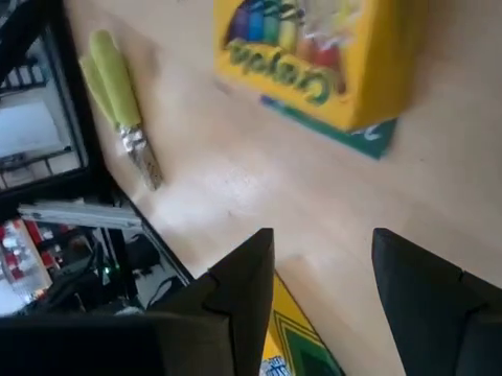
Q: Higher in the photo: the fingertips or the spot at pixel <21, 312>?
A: The fingertips
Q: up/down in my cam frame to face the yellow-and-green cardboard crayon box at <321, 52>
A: Up
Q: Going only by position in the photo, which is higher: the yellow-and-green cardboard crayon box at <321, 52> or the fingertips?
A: The yellow-and-green cardboard crayon box at <321, 52>
